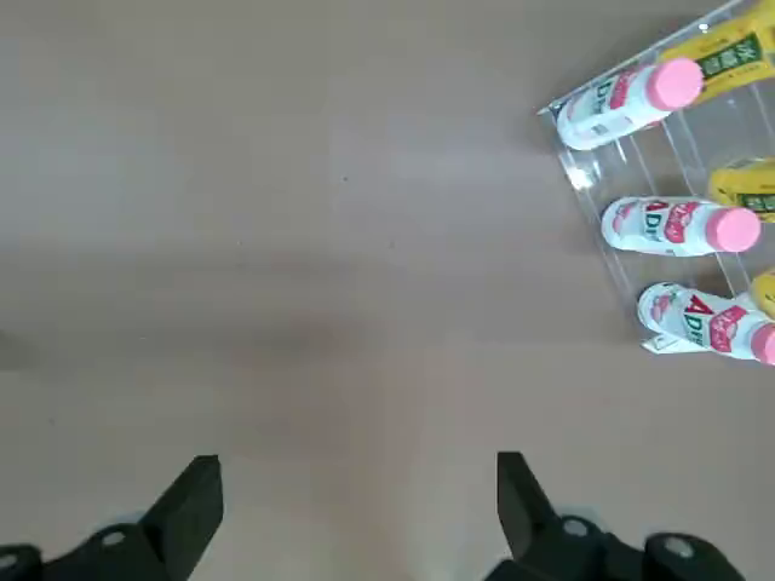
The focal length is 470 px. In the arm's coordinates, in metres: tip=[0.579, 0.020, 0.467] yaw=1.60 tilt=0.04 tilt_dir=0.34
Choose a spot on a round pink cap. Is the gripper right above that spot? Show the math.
Round pink cap: pixel (673, 85)
Going straight down, the gripper lands at: (379, 279)
Offset right in the picture ≈ 0.250 m
Offset up in the picture ≈ 0.188 m
Picture right, in the arm's axes = (cos(yaw), sin(yaw)) = (cos(1.60), sin(1.60)) = (-0.029, 1.000)
Picture up, in the arm's axes = (-sin(yaw), cos(yaw)) = (-1.000, -0.029)
Move = offset right * picture right + offset up * picture up = 0.250 * (-0.029, 1.000) + 0.188 * (-1.000, -0.029) = (-0.195, 0.245) m
Target = tip + move = (0.579, 0.020) + (-0.195, 0.245) = (0.384, 0.265) m
Length of the move = sqrt((-0.195)^2 + 0.245^2) = 0.313 m
Lined up (within 0.02 m)? 0.313 >= 0.02, so no
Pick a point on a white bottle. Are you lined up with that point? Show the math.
White bottle: pixel (636, 97)
Going straight down, the gripper lands at: (379, 279)
Offset right in the picture ≈ 0.232 m
Offset up in the picture ≈ 0.184 m
Picture right, in the arm's axes = (cos(yaw), sin(yaw)) = (cos(1.60), sin(1.60)) = (-0.029, 1.000)
Picture up, in the arm's axes = (-sin(yaw), cos(yaw)) = (-1.000, -0.029)
Move = offset right * picture right + offset up * picture up = 0.232 * (-0.029, 1.000) + 0.184 * (-1.000, -0.029) = (-0.191, 0.227) m
Target = tip + move = (0.579, 0.020) + (-0.191, 0.227) = (0.388, 0.247) m
Length of the move = sqrt((-0.191)^2 + 0.227^2) = 0.297 m
Lined up (within 0.02 m)? 0.297 >= 0.02, so no
